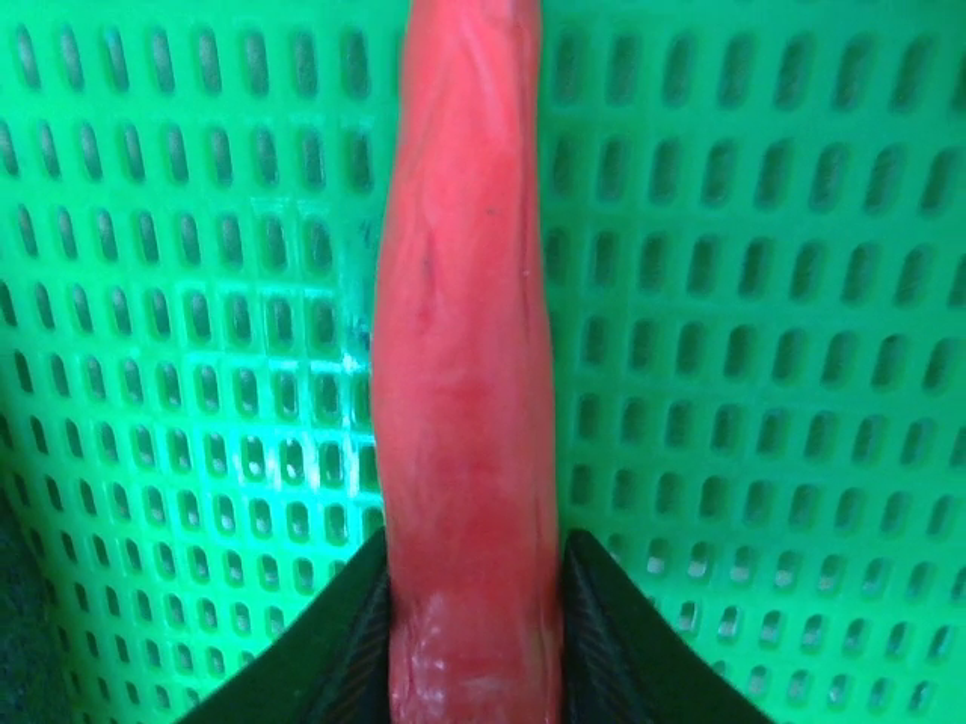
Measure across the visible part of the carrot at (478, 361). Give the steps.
True span ≈ 2.2 cm
Endpoints: (373, 365), (549, 359)
Apparent span = sqrt((549 - 373)^2 + (365 - 359)^2) = 176 px
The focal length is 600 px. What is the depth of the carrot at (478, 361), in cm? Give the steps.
Depth = focal length * true span / apparent span = 600 * 2.2 / 176 = 7.5 cm
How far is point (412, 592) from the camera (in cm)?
7.7
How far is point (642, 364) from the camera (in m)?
0.086
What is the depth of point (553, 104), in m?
0.076
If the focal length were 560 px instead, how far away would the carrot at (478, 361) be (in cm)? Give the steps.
Depth = focal length * true span / apparent span = 560 * 2.2 / 176 = 7.0 cm
